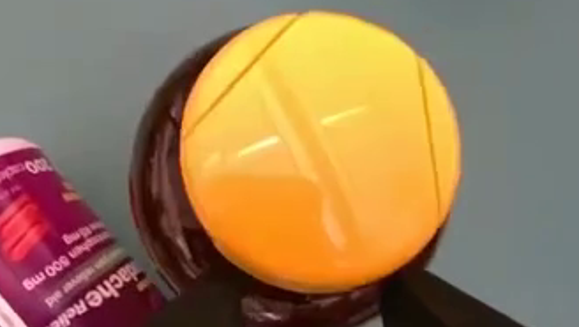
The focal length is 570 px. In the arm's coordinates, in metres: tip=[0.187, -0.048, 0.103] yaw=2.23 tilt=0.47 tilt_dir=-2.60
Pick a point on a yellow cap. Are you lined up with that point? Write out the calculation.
Yellow cap: at (318, 151)
Spot straight below the gripper: (310, 278)
Gap right in the image ≈ -0.003 m
Gap up in the image ≈ 0.021 m
Image right, in the arm's axes = (cos(yaw), sin(yaw)) = (cos(2.23), sin(2.23)) = (-0.612, 0.790)
Image up, in the arm's axes = (-sin(yaw), cos(yaw)) = (-0.790, -0.612)
Move = gap right × image right + gap up × image up = -0.003 × (-0.612, 0.790) + 0.021 × (-0.790, -0.612) = (-0.015, -0.015) m
Goal = tip + move = (0.187, -0.048) + (-0.015, -0.015) = (0.172, -0.063) m
Distance to move = √((-0.015)² + (-0.015)²) = 0.021 m
Lined up (within 0.02 m)? 0.021 ≥ 0.02, so no
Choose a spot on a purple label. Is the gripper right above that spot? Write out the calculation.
Purple label: at (6, 285)
Spot straight below the gripper: (310, 278)
Gap right in the image ≈ -0.075 m
Gap up in the image ≈ -0.005 m
Image right, in the arm's axes = (cos(yaw), sin(yaw)) = (cos(2.23), sin(2.23)) = (-0.612, 0.790)
Image up, in the arm's axes = (-sin(yaw), cos(yaw)) = (-0.790, -0.612)
Move = gap right × image right + gap up × image up = -0.075 × (-0.612, 0.790) + (-0.005) × (-0.790, -0.612) = (0.050, -0.056) m
Goal = tip + move = (0.187, -0.048) + (0.050, -0.056) = (0.237, -0.104) m
Distance to move = √(0.050² + (-0.056)²) = 0.075 m
Lined up (within 0.02 m)? 0.075 ≥ 0.02, so no
